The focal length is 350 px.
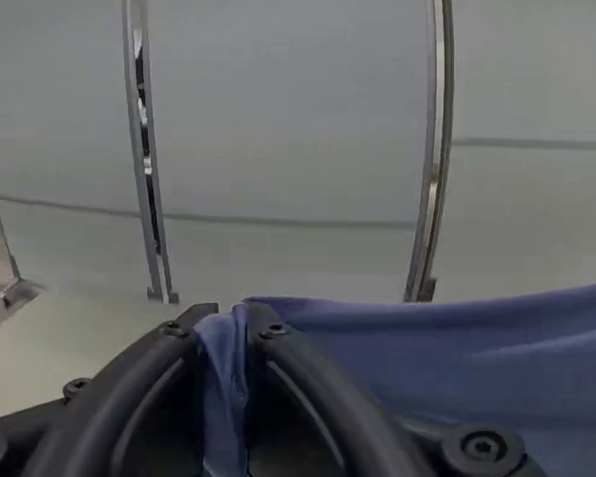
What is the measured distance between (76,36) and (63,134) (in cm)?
40.2

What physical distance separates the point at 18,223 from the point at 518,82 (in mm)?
2213

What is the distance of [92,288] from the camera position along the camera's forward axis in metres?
1.451

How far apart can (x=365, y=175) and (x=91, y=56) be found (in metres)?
1.072

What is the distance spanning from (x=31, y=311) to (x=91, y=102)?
78.3 cm

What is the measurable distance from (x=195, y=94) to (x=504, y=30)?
1.064 meters

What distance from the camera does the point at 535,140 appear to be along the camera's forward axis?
1.017m

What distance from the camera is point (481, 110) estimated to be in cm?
99.1

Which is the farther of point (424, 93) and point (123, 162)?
point (123, 162)

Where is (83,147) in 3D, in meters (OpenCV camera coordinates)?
(-0.830, -0.328, 1.132)

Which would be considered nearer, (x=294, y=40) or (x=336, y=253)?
(x=294, y=40)

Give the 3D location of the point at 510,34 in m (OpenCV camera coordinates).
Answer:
(0.733, -0.596, 0.873)

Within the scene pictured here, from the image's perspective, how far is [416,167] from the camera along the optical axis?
43.60 inches

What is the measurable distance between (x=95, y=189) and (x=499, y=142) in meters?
1.507

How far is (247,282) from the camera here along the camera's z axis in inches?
52.85

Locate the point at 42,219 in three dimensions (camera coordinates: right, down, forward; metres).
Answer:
(-1.167, -0.032, 1.309)

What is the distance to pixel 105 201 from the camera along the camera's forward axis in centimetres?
123.1

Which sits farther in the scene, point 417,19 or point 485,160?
point 485,160

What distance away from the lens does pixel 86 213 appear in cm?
126.1

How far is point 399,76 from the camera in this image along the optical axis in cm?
98.2

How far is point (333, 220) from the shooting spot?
120.5 cm
